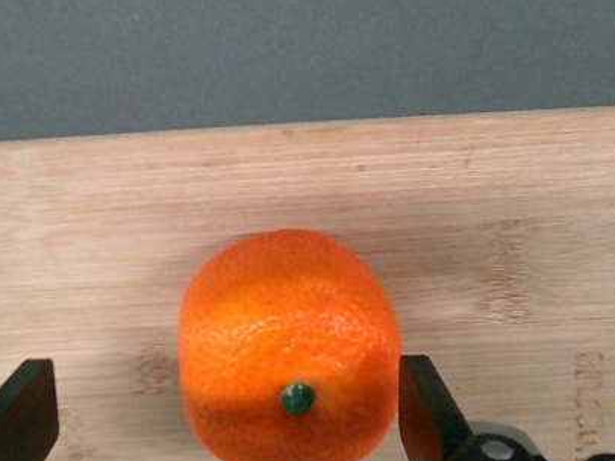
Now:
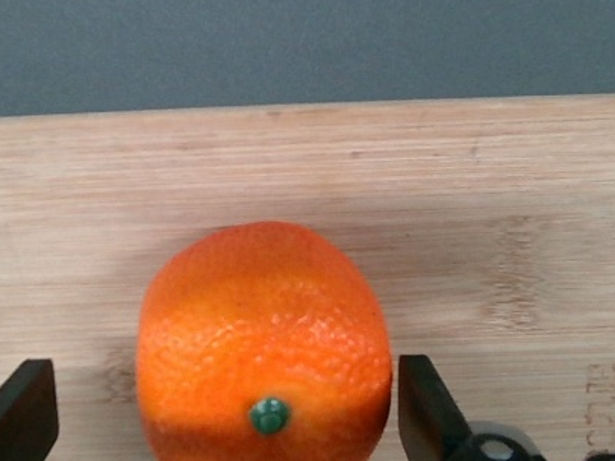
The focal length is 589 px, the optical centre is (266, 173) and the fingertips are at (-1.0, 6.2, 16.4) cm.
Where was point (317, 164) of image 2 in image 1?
[326, 177]
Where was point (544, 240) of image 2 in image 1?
[533, 241]
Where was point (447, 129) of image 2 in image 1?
[443, 143]
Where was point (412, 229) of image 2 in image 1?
[414, 233]
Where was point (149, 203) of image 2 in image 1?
[176, 215]
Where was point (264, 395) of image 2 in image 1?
[292, 381]
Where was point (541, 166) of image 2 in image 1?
[529, 174]
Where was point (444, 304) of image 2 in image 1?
[444, 300]
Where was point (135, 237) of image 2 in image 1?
[165, 245]
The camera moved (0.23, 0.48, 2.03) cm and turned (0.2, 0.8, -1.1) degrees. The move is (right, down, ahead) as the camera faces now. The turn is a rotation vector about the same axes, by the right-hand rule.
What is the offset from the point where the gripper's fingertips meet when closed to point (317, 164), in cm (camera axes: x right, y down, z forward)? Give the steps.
Match in image 1: (326, 177)
Lens distortion: small
Without the rotation = (326, 177) rotated by (-0.2, -0.8, 1.1) degrees = (318, 180)
Disparity in y = 180 - 164 = 16 px
Pixels from centre = 180 - 173 = 7 px
Depth = (focal length * move down - pixels from centre * move ahead) / disparity = (589 * 0.48 - 7 * 2.03) / 16 = (282.72 - 14.21) / 16 = 268.51 / 16 = 16.8 cm
Right of the camera = (x - centre x) * depth / focal length = (317 - 266) * 16.8 / 589 = 1.5 cm
Down from the camera = (y - centre y) * depth / focal length = (164 - 173) * 16.8 / 589 = -0.3 cm
Offset = (right, down, depth) - fingertips = (1.5, -0.3, 16.8) - (-1.0, 6.2, 16.4) = (2.5, -6.5, 0.4) cm
Between the fingers? no
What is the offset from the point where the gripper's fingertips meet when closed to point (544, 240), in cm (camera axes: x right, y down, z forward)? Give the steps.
Match in image 1: (533, 241)
Lens distortion: small
Without the rotation = (533, 241) rotated by (-0.2, -0.8, 1.1) degrees = (522, 248)
Disparity in x = 522 - 544 = -22 px
Pixels from centre = 522 - 266 = 256 px
Depth = (focal length * move right - pixels from centre * move ahead) / disparity = (589 * 0.23 - 256 * 2.03) / (-22) = (135.47 - 519.68) / (-22) = -384.21 / (-22) = 17.5 cm
Right of the camera = (x - centre x) * depth / focal length = (544 - 266) * 17.5 / 589 = 8.3 cm
Down from the camera = (y - centre y) * depth / focal length = (240 - 173) * 17.5 / 589 = 2.0 cm
Offset = (right, down, depth) - fingertips = (8.3, 2.0, 17.5) - (-1.0, 6.2, 16.4) = (9.3, -4.2, 1.1) cm
Between the fingers? no
